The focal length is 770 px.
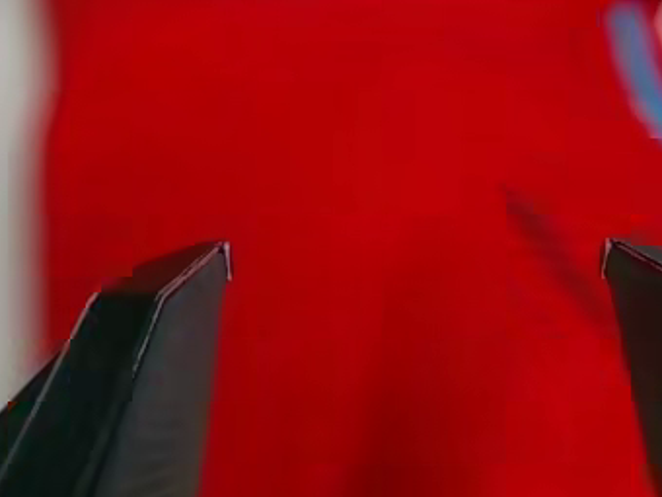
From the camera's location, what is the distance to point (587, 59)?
275 millimetres

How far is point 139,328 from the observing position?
7.2 cm

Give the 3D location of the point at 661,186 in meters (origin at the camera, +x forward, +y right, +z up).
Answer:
(0.234, 0.104, 0.020)

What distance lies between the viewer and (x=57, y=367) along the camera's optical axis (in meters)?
0.07

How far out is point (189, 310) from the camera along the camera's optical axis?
0.271 ft

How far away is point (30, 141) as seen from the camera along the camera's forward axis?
0.20 metres

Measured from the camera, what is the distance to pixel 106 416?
6.4 centimetres

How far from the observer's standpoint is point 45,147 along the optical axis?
194 millimetres

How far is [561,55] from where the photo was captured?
0.27 metres

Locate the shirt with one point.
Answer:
(402, 164)
